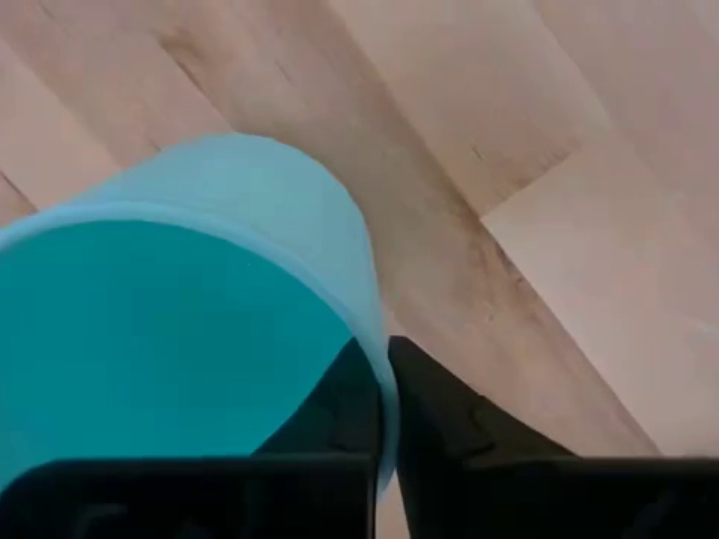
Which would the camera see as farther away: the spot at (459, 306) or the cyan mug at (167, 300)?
The spot at (459, 306) sits farther back.
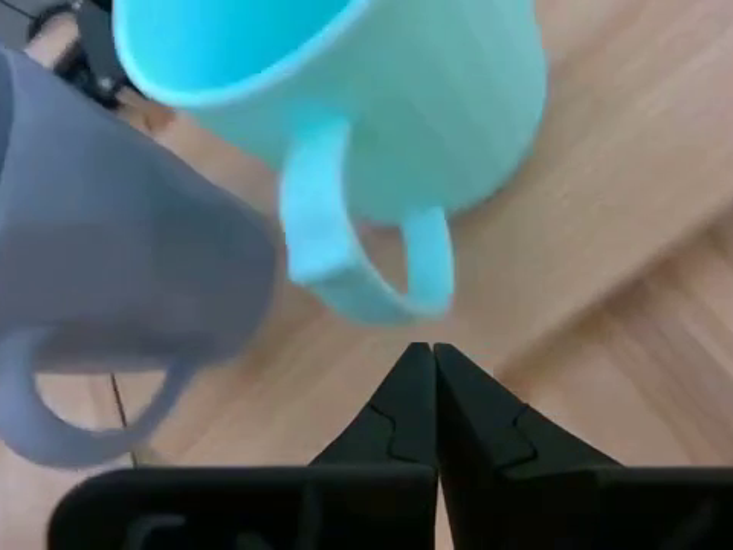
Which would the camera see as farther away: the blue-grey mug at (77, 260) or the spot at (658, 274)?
The spot at (658, 274) sits farther back.
